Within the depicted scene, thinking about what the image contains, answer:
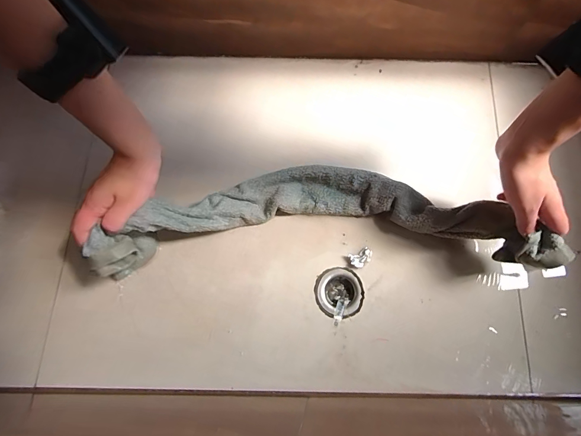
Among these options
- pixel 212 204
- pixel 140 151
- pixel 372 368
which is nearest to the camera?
pixel 140 151

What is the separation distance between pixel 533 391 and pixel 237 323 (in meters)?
0.365

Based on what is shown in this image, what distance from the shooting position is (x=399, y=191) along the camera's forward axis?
40.4 cm

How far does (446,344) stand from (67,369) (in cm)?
47.0

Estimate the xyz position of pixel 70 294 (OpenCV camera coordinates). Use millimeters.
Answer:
(-283, 100, 468)

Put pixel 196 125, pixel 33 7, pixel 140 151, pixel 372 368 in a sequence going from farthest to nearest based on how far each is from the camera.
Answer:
pixel 196 125 → pixel 372 368 → pixel 140 151 → pixel 33 7

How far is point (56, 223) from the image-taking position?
492mm

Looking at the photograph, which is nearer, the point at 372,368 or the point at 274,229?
the point at 372,368

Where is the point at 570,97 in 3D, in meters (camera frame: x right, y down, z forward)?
(0.233, -0.100, 0.248)

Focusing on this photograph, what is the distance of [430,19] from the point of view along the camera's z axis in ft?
1.401

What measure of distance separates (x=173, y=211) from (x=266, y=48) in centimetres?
28.4

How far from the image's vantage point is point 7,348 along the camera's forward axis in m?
0.464

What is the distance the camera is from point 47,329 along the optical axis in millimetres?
461

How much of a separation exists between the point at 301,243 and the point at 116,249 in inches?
8.43

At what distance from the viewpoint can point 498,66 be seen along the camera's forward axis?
18.88 inches

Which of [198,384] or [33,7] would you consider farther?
[198,384]

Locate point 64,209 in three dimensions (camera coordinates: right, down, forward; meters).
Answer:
(-0.308, -0.012, 0.498)

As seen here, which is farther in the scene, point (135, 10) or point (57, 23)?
point (135, 10)

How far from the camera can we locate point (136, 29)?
51.5cm

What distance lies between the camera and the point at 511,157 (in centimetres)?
29.5

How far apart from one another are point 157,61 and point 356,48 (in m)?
0.310

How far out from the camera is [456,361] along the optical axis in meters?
0.388

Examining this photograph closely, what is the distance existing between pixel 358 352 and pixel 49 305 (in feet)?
1.319
